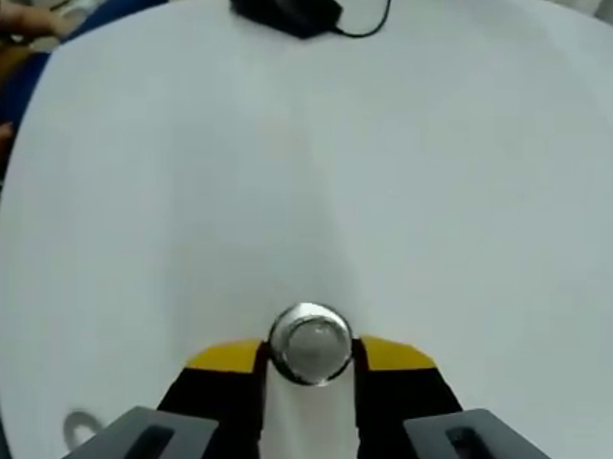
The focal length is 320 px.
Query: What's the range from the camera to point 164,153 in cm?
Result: 17.5 cm.
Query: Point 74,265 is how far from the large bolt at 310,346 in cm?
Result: 14.1 cm.
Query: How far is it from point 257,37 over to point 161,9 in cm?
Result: 13.8 cm.
